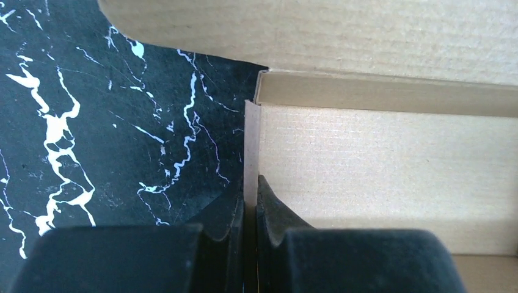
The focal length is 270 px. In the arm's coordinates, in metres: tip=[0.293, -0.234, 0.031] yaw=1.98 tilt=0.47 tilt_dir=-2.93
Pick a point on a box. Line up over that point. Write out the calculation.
Box: pixel (382, 114)
Going straight down, the gripper lands at: (248, 171)
Gap right in the image ≈ 0.077 m
Gap up in the image ≈ 0.034 m
Image right, in the arm's axes = (cos(yaw), sin(yaw)) = (cos(1.98), sin(1.98)) = (-0.398, 0.917)
Image up, in the arm's axes = (-sin(yaw), cos(yaw)) = (-0.917, -0.398)
Move = gap right · image right + gap up · image up = 0.077 · (-0.398, 0.917) + 0.034 · (-0.917, -0.398) = (-0.062, 0.057) m
Goal = tip + move = (0.293, -0.234) + (-0.062, 0.057) = (0.231, -0.177) m
Distance to move = √((-0.062)² + 0.057²) = 0.084 m
Lined up before the move (within 0.02 m)? 0.084 ≥ 0.02, so no
